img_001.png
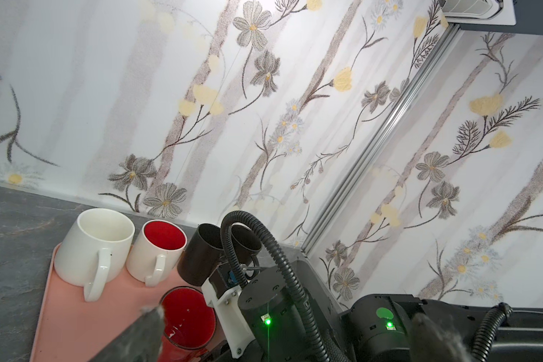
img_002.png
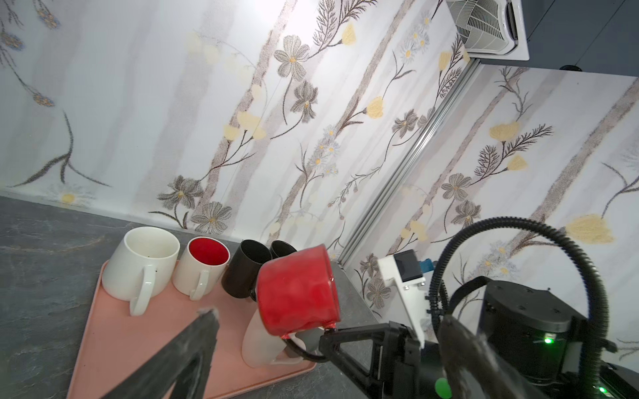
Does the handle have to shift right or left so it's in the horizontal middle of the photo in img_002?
Right

